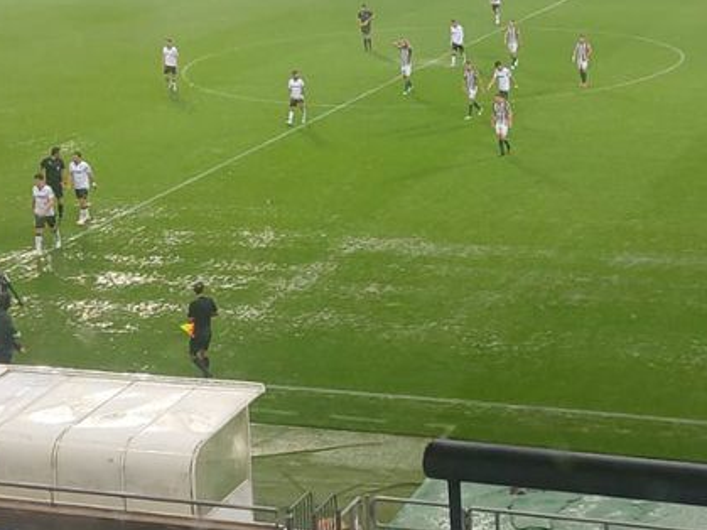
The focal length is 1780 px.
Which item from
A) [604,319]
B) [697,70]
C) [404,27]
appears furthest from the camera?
[404,27]

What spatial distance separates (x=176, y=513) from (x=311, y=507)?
1.27 meters

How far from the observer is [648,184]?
2934 cm

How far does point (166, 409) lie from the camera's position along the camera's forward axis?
1626 centimetres

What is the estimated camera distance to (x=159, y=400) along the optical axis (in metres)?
16.5

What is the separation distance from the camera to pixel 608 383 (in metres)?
20.5

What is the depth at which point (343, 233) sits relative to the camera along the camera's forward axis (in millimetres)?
26966

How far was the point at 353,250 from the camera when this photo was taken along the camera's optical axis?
2606 cm

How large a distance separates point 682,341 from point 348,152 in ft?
37.7

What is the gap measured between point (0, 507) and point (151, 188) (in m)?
15.4

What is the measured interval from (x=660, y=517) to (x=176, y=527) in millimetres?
4798

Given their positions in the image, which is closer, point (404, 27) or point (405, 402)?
point (405, 402)

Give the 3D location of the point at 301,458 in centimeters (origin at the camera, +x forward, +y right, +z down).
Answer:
(1882, -55, 204)

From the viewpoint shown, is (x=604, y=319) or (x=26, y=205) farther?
(x=26, y=205)

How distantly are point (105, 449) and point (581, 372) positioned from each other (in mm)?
7076

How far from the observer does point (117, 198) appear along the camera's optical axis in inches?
1162

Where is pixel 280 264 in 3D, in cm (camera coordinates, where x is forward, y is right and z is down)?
(2550, -104, -1)

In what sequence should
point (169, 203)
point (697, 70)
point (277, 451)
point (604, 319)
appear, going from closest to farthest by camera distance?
point (277, 451), point (604, 319), point (169, 203), point (697, 70)

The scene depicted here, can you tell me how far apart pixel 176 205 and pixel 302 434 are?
10.1 meters

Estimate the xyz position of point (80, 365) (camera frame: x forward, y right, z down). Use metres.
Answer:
(21.76, -3.37, 1.24)

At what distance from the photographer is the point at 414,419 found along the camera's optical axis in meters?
19.7

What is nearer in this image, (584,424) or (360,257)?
(584,424)

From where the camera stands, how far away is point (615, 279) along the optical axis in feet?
79.9
